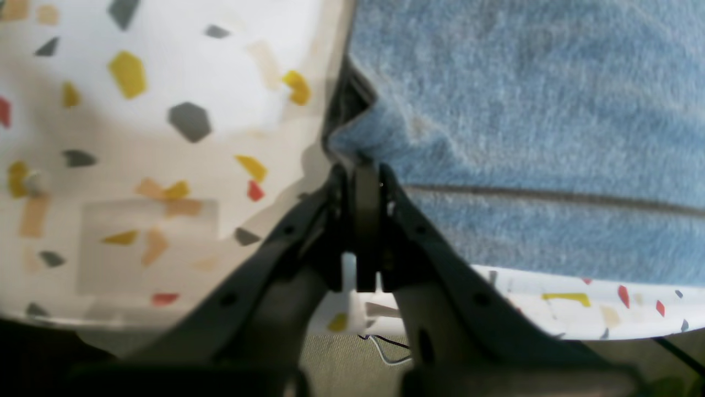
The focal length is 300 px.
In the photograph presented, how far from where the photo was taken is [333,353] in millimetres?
996

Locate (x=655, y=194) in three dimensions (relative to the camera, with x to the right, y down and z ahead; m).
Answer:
(0.150, -0.004, 0.149)

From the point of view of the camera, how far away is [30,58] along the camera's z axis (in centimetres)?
9.6

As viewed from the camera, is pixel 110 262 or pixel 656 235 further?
pixel 656 235

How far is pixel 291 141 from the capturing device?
11.9cm

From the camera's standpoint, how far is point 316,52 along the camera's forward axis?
11.4cm

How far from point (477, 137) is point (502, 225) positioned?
43 mm

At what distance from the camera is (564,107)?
5.31 inches

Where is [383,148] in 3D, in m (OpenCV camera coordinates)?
(0.010, -0.021, 0.118)

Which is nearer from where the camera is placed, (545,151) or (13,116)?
(13,116)

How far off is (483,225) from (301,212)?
3.49 inches

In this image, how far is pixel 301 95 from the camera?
116 mm

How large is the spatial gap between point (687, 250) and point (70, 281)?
28.8 cm

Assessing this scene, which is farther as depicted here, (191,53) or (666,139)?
(666,139)

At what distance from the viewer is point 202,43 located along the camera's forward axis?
0.104 m

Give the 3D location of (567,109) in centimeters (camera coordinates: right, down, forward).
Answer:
(9.5, -4.2, 13.5)

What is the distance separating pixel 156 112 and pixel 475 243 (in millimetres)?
142

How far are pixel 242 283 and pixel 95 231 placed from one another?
8.6cm

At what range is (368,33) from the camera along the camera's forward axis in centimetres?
11.7

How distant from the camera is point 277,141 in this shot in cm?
11.7

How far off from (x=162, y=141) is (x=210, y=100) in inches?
0.91
